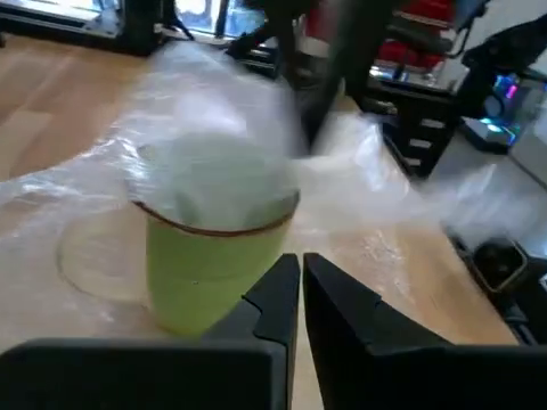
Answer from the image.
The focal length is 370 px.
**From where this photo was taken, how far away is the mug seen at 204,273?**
Around 16.8 centimetres.

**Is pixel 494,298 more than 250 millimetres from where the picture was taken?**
Yes.

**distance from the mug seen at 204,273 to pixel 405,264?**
Around 22.2 centimetres.

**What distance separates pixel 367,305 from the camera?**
Around 7.1 centimetres.

